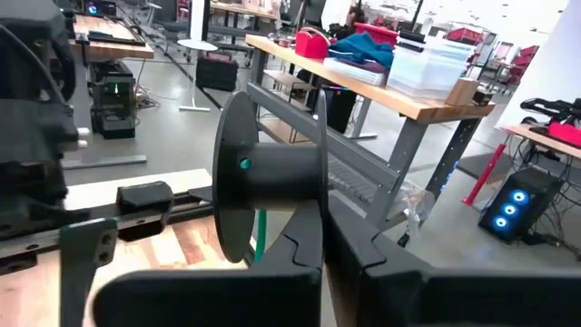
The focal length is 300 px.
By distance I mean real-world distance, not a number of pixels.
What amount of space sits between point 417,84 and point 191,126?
2307 millimetres

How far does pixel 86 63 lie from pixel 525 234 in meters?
3.25

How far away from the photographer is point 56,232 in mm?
184

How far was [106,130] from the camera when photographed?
2291 millimetres

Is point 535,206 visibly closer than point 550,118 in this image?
Yes

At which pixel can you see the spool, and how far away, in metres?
(263,173), 0.118 metres

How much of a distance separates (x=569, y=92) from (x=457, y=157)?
11.218 feet

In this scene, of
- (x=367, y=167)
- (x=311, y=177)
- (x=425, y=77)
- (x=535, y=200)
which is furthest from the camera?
(x=535, y=200)

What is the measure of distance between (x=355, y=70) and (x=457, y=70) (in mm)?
388

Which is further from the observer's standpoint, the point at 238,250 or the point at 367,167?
the point at 367,167

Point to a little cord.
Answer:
[260,231]

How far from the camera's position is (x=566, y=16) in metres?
3.65

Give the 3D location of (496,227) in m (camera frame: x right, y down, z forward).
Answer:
(1.595, 0.513, 2.249)

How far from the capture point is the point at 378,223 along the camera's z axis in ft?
4.48

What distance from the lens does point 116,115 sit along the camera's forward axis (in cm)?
231.7

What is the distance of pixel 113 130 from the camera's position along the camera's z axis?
2325 mm

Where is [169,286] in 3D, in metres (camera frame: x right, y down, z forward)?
(-0.014, 0.014, 0.034)

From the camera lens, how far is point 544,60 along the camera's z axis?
12.696ft

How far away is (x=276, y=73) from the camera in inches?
79.37
